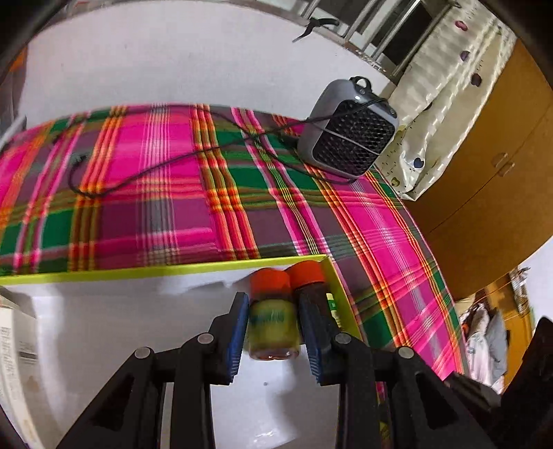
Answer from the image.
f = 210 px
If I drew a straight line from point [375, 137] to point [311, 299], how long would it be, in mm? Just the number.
234

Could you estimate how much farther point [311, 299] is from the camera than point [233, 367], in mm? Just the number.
39

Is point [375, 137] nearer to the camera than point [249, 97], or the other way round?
point [375, 137]

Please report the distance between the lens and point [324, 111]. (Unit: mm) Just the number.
213

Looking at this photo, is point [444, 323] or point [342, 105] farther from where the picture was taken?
point [444, 323]

